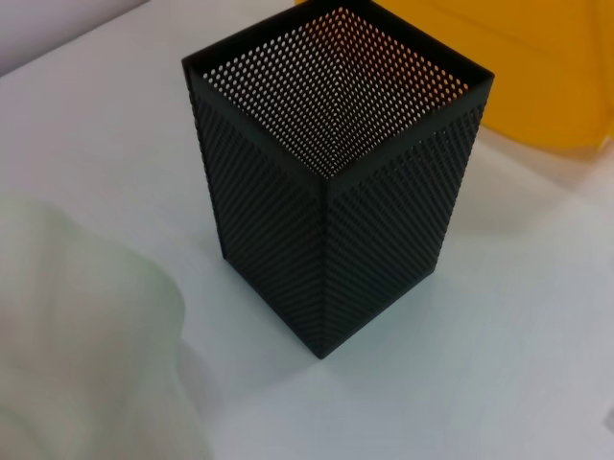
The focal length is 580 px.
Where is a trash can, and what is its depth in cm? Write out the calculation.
Location: (338, 117)
Opposite edges: (218, 236), (453, 50)
Span in the image = √((453 − 218)² + (236 − 50)²) = 300 px
Real span ≈ 12.3 cm
Depth = focal length × real span / span in the image = 580 × 12.3 / 300 = 23.8 cm
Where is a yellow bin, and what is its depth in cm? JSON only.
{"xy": [547, 48], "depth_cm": 26.8}
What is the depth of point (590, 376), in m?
0.240
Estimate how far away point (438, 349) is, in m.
0.247
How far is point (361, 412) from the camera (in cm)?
23.1
